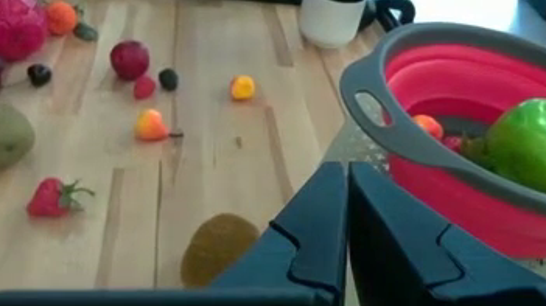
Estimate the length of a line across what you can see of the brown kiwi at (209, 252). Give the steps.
True span ~ 6.4 cm
Edge pixels: (183, 279), (242, 220)
Apparent span = sqrt((242 - 183)**2 + (279 - 220)**2) = 83 px
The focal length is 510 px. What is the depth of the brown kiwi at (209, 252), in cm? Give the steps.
Distance = focal length * true span / apparent span = 510 * 6.4 / 83 = 39.3 cm
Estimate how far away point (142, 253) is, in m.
0.422
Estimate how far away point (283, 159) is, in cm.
55.3
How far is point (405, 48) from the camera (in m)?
0.367
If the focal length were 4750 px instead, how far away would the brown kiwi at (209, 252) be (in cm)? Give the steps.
Distance = focal length * true span / apparent span = 4750 * 6.4 / 83 = 366.3 cm
